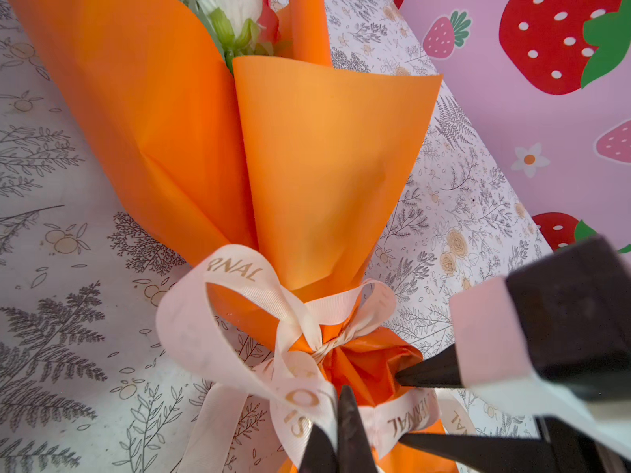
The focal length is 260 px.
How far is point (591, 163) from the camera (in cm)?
46.2
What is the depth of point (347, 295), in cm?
16.5
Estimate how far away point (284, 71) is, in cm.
14.9
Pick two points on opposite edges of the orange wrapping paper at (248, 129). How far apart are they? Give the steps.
True span: about 19.4 cm
Edges: (45, 63), (405, 181)
Apparent span = sqrt((405 - 45)^2 + (181 - 63)^2) = 379 px
